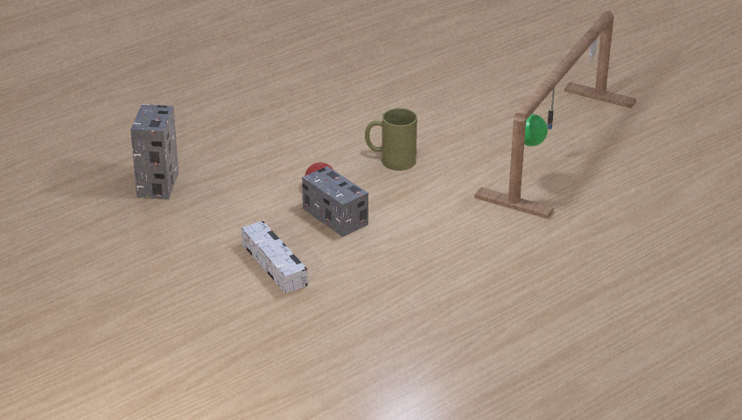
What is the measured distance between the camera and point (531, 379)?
8.878ft

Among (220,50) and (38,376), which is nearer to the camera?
(38,376)

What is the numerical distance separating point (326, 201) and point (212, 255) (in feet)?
0.815

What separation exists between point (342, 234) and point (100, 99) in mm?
765

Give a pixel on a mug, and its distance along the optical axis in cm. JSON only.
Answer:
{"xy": [396, 138], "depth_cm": 321.4}

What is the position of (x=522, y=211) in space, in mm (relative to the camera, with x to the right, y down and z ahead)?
(305, 3, 3132)

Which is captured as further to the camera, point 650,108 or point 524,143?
point 650,108

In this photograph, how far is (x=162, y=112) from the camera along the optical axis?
312.9 centimetres

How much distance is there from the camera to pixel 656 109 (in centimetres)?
347.2

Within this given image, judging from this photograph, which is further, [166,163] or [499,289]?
[166,163]

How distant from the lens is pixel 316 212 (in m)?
3.099

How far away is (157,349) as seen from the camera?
2.766 metres

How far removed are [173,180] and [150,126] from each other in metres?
0.157

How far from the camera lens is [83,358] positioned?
9.005 ft

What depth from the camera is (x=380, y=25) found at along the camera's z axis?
12.455ft

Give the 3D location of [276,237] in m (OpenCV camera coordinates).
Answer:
(-0.180, 0.053, 2.982)

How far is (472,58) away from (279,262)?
0.968m

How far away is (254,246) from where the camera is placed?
297.6 cm
